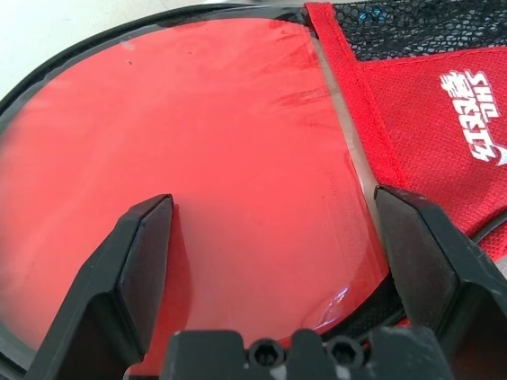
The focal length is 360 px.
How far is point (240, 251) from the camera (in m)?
0.117
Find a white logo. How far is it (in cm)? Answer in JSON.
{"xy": [469, 92], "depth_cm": 12.9}
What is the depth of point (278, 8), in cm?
16.6
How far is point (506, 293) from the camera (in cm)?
6.7
